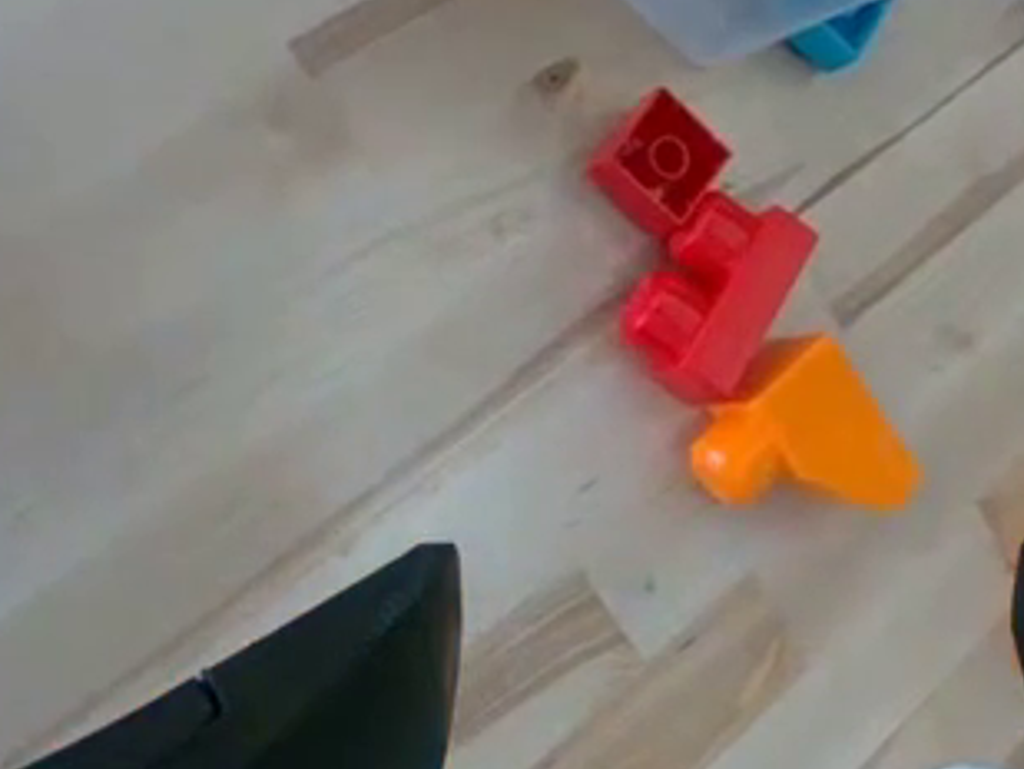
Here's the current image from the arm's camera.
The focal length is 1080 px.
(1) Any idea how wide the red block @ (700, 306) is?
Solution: 0.037m
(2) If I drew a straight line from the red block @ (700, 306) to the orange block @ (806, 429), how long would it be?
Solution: 0.052m
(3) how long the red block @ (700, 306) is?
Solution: 0.059m
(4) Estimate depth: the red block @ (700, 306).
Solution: 0.335m
